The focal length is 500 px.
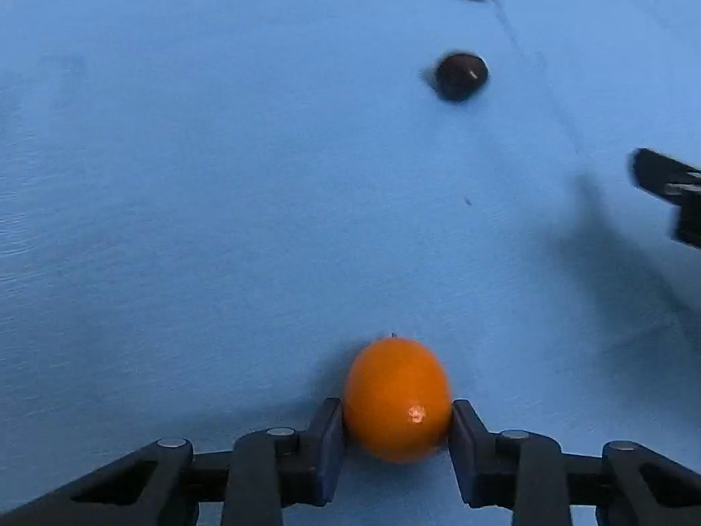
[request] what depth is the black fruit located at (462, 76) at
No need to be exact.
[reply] 229 mm
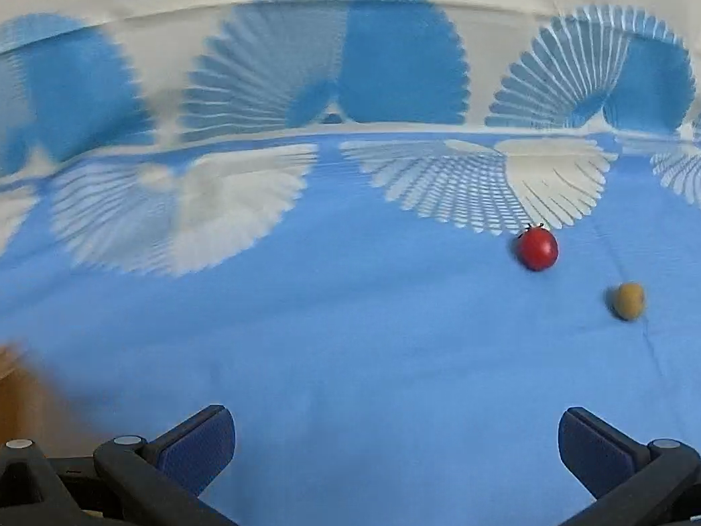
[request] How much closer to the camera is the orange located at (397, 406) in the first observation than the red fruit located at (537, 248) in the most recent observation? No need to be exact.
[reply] 243 mm
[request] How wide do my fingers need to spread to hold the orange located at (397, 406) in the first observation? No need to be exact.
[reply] 32 mm
